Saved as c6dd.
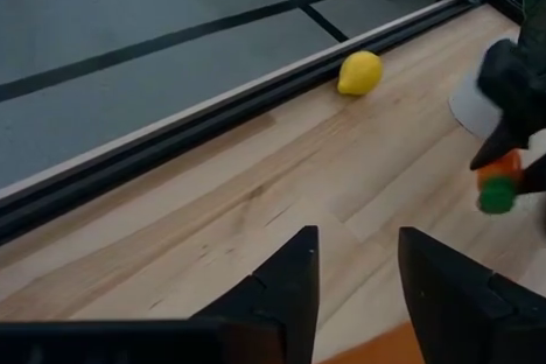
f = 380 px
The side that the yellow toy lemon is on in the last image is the right.
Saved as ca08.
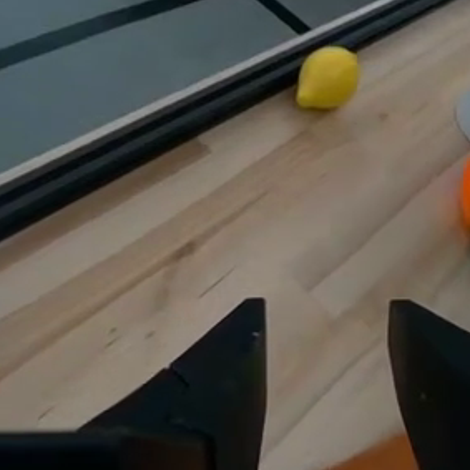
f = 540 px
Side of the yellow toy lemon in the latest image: right.
